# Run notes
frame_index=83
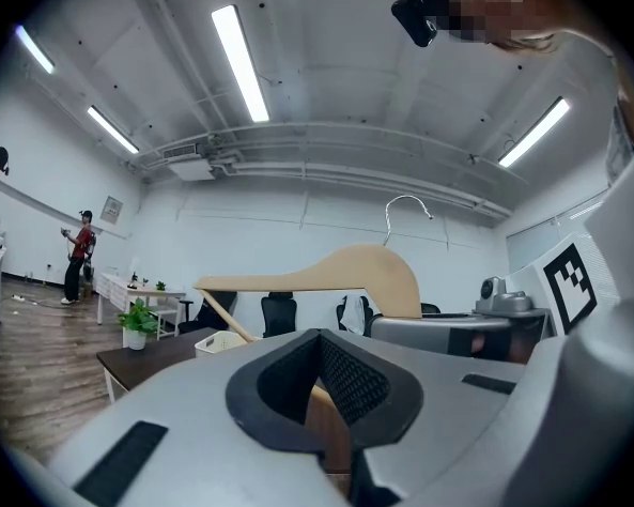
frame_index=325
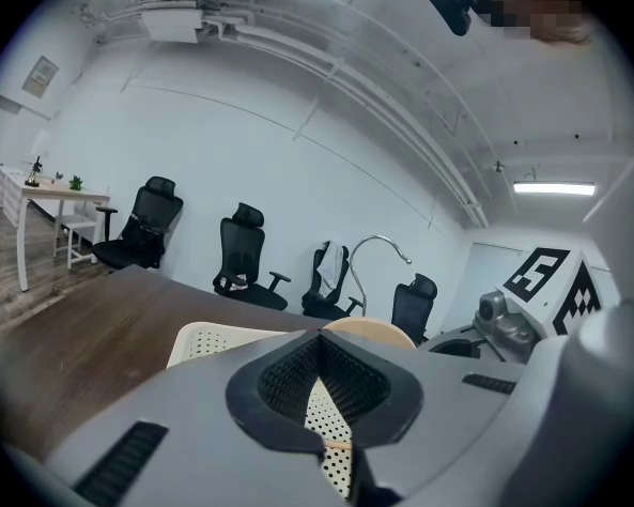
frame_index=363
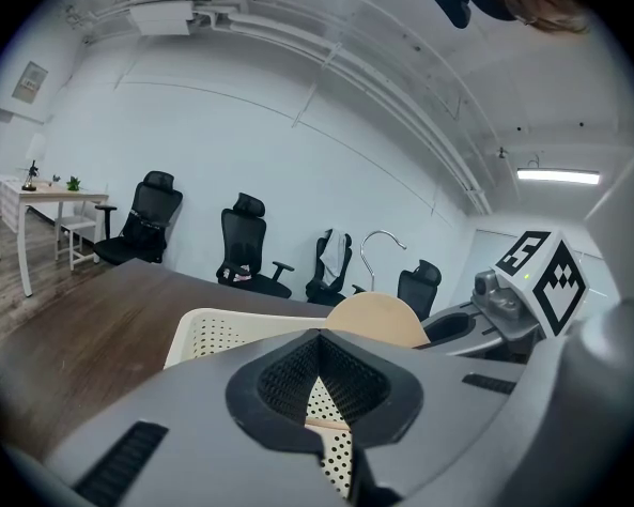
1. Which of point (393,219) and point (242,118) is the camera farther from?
point (393,219)
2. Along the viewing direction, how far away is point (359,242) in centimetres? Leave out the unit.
202
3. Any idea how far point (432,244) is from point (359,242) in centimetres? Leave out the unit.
155
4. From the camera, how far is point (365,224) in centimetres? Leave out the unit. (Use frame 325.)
202
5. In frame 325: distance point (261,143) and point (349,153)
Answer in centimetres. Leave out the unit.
106
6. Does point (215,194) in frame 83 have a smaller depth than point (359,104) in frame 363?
No.
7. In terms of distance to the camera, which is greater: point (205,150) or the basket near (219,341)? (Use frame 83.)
point (205,150)
